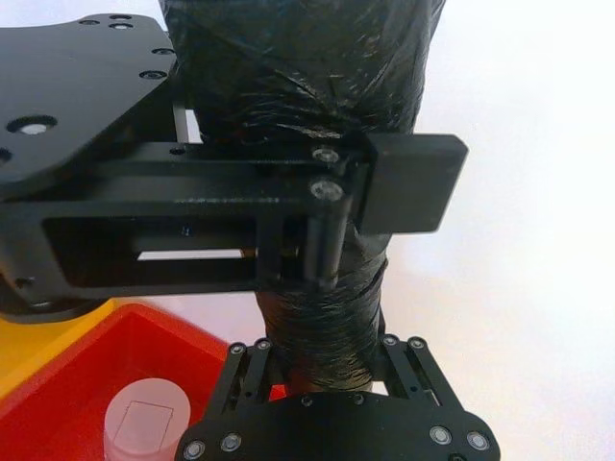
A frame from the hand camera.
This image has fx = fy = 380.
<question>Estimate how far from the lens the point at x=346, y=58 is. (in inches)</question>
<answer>3 in</answer>
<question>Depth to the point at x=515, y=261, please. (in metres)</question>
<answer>0.21 m</answer>
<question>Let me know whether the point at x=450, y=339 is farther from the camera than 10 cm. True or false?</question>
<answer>True</answer>
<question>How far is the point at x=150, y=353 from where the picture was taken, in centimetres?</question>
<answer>32 cm</answer>
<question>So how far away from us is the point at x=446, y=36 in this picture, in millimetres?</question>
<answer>179 mm</answer>
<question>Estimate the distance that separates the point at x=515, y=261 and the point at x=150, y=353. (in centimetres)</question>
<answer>29 cm</answer>
